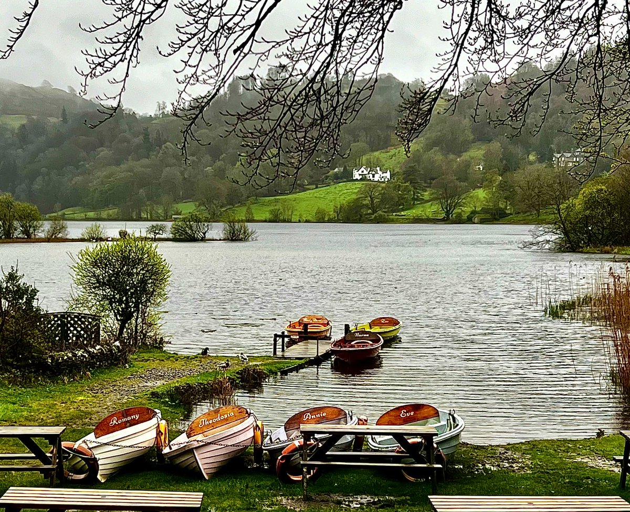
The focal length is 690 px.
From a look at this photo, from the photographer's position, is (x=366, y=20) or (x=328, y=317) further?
(x=328, y=317)

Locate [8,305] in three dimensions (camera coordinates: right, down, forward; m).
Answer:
(-6.72, 1.08, 15.02)

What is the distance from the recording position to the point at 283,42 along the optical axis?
7191 millimetres

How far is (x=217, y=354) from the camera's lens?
22656 mm

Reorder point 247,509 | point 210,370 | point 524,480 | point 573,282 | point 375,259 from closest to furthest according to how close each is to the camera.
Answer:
point 247,509
point 524,480
point 210,370
point 573,282
point 375,259

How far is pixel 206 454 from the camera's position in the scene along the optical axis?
330 inches

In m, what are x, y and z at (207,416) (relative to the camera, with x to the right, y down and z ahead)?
(-1.46, 2.17, 9.28)

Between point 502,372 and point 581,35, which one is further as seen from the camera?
point 502,372

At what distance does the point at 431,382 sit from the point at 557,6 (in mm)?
12104

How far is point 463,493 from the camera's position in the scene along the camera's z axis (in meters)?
7.80

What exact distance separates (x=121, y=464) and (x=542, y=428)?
8.31m

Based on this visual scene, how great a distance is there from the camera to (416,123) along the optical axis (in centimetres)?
855

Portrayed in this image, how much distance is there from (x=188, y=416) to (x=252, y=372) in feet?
13.5

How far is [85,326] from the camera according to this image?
17.2m

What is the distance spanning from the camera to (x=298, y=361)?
2097 cm

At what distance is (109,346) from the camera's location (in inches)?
656

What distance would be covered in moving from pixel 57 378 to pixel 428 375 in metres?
10.1

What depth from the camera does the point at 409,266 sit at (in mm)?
61938

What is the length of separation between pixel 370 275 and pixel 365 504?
4765 cm

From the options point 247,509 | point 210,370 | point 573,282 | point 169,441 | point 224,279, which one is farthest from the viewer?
point 224,279

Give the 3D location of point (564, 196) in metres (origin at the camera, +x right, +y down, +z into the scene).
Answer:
(22.00, -5.26, 60.50)

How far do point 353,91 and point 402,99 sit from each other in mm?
663

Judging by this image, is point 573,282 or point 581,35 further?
point 573,282
